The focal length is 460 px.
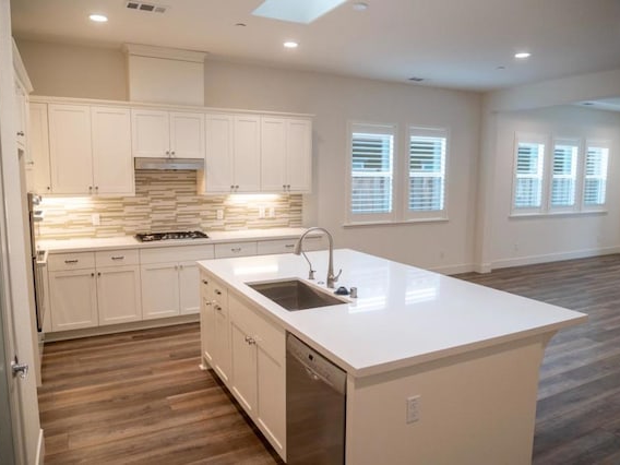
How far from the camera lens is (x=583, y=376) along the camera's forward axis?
3739 mm

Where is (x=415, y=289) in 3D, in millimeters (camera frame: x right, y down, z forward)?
(651, 354, 2855)

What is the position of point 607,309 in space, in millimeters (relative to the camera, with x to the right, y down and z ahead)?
(3621, 937, 5585)

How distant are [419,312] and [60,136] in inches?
149

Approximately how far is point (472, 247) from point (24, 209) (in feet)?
21.3

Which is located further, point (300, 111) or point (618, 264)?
point (618, 264)

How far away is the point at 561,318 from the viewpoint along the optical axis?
2.32 m

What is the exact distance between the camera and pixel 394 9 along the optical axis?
143 inches

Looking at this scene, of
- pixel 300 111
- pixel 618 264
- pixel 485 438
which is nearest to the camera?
pixel 485 438

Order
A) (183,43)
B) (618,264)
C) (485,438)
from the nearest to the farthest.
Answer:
(485,438) < (183,43) < (618,264)

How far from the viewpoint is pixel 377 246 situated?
6750 mm

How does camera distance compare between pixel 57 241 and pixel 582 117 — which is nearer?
pixel 57 241

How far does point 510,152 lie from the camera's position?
7.82m

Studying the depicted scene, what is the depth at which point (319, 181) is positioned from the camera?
6163mm

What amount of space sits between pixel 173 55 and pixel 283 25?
1489mm

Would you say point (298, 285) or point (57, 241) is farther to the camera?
point (57, 241)

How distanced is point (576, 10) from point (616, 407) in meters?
3.00

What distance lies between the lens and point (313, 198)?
241 inches

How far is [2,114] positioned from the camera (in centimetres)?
171

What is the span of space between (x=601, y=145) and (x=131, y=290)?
9017 mm

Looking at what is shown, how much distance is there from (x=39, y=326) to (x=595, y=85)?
21.9 feet

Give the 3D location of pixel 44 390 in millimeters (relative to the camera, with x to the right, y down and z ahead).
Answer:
(-1982, 1177, 3492)

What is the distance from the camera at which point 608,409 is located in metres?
3.21
